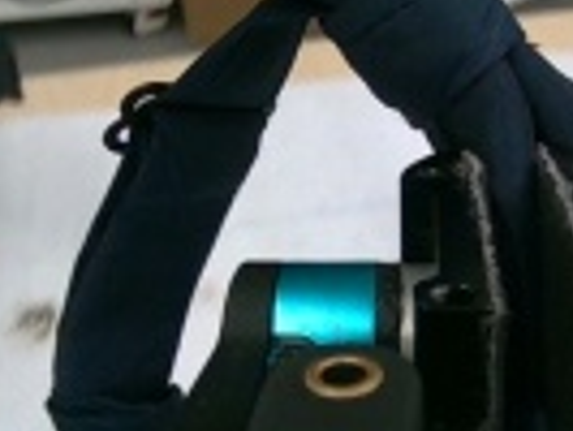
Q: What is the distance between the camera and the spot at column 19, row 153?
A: 53.4 cm.
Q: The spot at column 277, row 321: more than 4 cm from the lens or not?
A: Yes.
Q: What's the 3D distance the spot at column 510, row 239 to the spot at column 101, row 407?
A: 7.6 cm.
